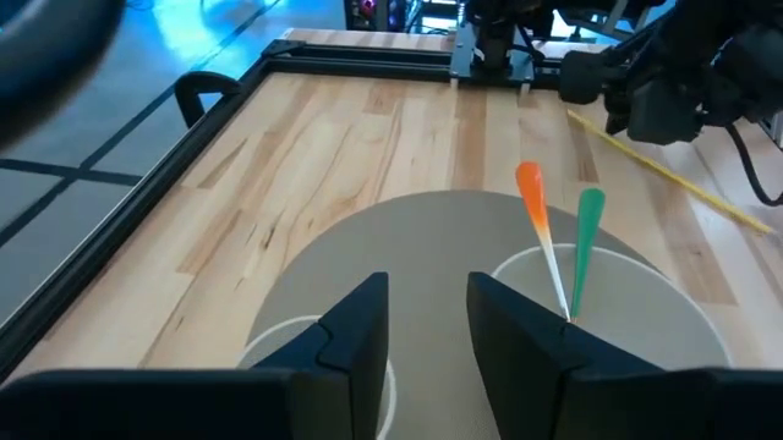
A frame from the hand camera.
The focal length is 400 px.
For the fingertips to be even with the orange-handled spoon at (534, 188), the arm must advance 20.0 cm.
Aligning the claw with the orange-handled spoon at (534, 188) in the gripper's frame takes 9.7 cm right and 2.3 cm down.
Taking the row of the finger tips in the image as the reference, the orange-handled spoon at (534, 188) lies above it.
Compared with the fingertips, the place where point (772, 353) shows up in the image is lower.
